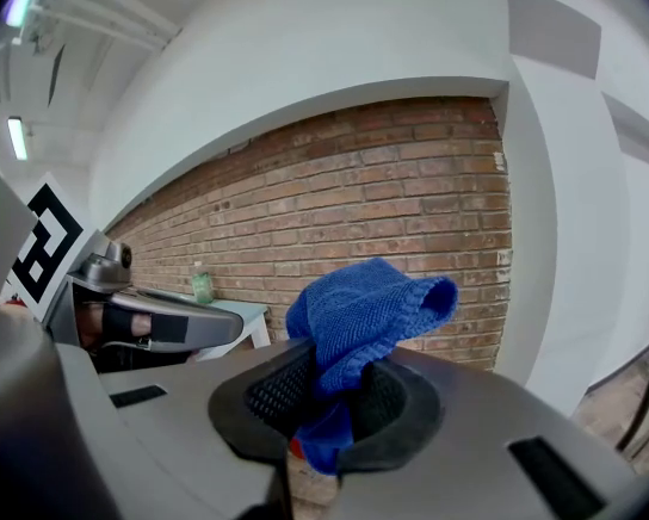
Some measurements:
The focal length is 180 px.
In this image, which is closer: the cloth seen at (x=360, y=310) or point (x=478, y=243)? the cloth seen at (x=360, y=310)
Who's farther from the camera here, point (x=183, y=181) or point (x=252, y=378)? point (x=183, y=181)
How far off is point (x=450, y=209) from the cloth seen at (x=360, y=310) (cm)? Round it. about 56 cm
